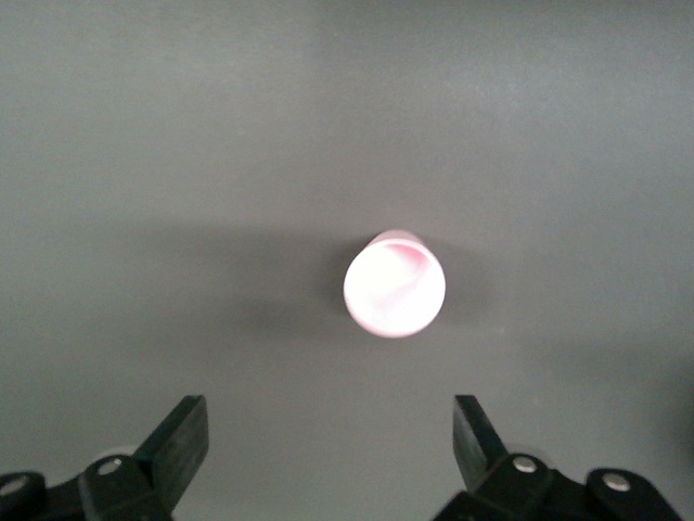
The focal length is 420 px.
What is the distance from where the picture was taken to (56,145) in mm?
399

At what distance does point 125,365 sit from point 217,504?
0.20 metres

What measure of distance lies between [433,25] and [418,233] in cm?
17.4

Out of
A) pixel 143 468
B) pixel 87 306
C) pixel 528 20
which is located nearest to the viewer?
pixel 143 468

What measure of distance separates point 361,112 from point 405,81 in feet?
0.14

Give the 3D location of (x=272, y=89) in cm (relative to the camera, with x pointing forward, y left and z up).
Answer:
(36.5, 6.7, 15.1)

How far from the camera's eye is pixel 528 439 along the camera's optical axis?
0.43 metres

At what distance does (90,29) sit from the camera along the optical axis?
367mm

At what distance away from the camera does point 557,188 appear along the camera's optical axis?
14.31 inches

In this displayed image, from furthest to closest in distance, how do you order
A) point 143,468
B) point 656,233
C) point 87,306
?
point 87,306 → point 656,233 → point 143,468

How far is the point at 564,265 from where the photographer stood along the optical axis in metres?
0.38

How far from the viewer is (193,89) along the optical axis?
1.220 feet

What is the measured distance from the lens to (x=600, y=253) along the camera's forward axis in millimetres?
375

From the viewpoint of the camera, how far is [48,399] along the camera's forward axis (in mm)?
481

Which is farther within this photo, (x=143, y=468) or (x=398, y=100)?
(x=398, y=100)

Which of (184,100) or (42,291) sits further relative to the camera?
(42,291)

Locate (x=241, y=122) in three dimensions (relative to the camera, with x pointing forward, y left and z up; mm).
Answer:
(375, 97, 126)

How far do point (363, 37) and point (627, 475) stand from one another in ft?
1.14

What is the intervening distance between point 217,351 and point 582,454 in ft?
1.30

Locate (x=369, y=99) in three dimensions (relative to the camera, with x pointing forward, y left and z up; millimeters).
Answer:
(359, -17, 140)

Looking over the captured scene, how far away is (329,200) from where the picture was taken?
1.267 ft

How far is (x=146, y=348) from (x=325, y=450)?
0.735 ft

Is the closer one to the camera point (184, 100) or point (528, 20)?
point (528, 20)
